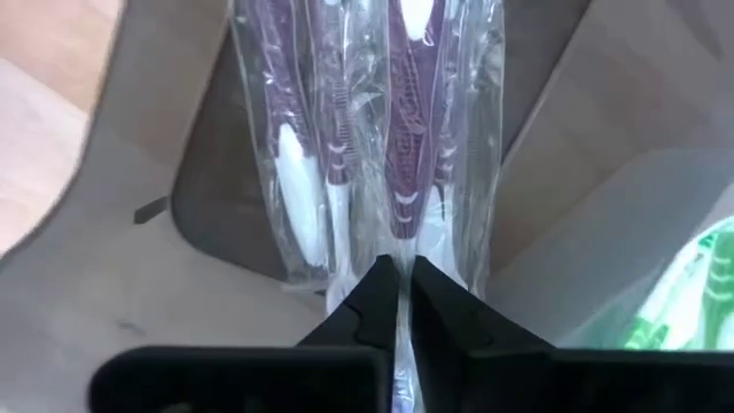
1. Verify: the wrapped purple toothbrush at pixel (x=404, y=137) has smaller depth from the camera than the spot at (x=528, y=318).
yes
2. Verify: the spot at (x=198, y=124) has smaller depth from the camera than the spot at (x=398, y=177).
no
3. Verify: the spot at (x=64, y=77) has smaller depth from the camera than the spot at (x=393, y=176).
no
4. Verify: the spot at (x=85, y=304) has smaller depth from the camera than the spot at (x=126, y=62).
no
5. how far is it the spot at (x=85, y=304) to the wrapped purple toothbrush at pixel (x=404, y=137)
Give it in cm. Digits only.
16
